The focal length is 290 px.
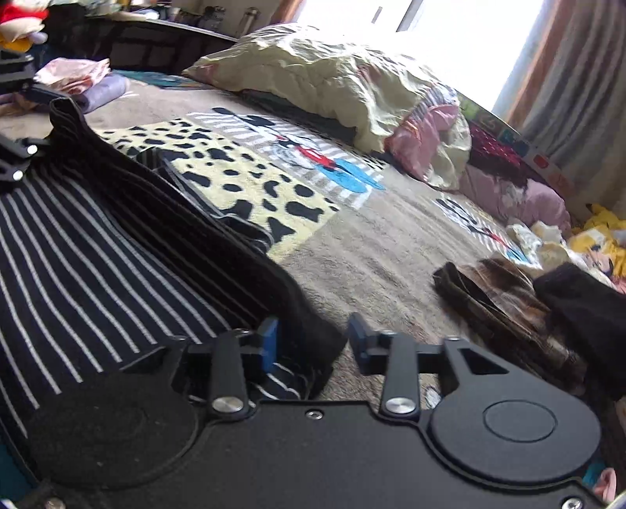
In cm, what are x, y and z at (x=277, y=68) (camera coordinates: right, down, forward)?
(-10.8, -52.9, 71.4)

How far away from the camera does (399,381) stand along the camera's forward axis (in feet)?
0.219

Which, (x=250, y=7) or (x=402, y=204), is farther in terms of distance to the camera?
(x=250, y=7)

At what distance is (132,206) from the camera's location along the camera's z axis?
6.90 inches

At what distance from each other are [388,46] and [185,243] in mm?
1463

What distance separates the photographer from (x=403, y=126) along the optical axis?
0.824 m

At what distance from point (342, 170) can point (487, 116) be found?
117.2cm

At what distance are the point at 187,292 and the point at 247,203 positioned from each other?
0.462 feet

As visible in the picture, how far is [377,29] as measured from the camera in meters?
1.271

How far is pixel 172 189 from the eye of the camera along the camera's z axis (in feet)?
0.578

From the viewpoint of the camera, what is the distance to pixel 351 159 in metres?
0.620

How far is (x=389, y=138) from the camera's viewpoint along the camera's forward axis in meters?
0.808

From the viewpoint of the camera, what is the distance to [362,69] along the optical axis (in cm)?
78.4

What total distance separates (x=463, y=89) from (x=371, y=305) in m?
1.551

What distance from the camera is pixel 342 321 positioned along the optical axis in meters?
0.204

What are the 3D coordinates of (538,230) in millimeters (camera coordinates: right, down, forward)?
(869, -88, 886)

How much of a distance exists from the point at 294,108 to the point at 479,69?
1.209 metres

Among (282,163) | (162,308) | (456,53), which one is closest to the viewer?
(162,308)

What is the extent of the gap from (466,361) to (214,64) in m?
1.039

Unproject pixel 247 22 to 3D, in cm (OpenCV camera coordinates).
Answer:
(-43.0, -147.0, 139.8)

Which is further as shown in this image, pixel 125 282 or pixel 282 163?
pixel 282 163

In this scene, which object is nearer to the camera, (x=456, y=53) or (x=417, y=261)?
(x=417, y=261)

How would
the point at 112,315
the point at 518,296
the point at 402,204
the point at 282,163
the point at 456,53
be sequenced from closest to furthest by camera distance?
1. the point at 112,315
2. the point at 518,296
3. the point at 282,163
4. the point at 402,204
5. the point at 456,53
